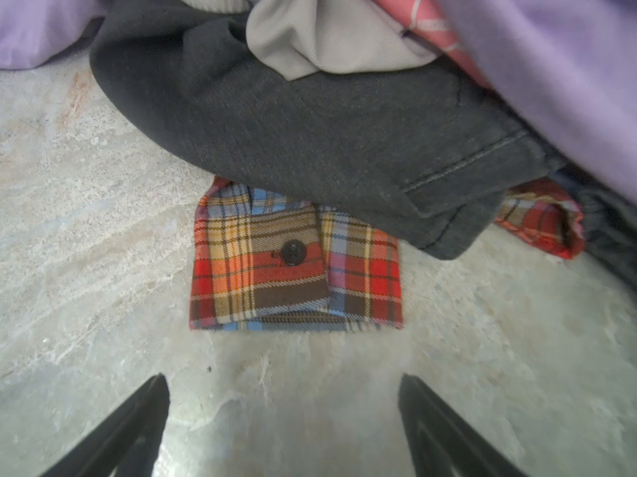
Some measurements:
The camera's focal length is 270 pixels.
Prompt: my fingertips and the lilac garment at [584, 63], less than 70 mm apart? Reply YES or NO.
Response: NO

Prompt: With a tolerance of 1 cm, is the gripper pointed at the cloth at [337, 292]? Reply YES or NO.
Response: NO

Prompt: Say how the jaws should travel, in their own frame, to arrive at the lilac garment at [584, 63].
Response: 110 mm right, then 97 mm up, then 50 mm forward

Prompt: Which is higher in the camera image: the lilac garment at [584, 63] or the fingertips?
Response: the lilac garment at [584, 63]

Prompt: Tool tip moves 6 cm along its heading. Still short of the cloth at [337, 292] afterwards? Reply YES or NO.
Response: NO

